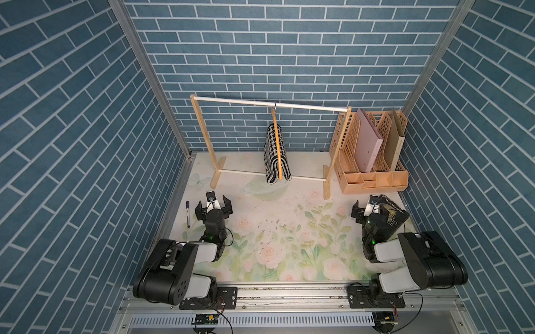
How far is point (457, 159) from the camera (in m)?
0.757
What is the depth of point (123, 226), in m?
0.747
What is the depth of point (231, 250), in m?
0.870
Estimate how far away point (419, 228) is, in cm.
97.6
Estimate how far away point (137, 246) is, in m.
0.825
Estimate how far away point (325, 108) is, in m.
0.755
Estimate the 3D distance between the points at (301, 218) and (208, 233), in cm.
43.7
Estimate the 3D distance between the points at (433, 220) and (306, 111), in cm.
75.2
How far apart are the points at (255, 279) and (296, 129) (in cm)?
76.5
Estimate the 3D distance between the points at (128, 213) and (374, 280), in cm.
91.1
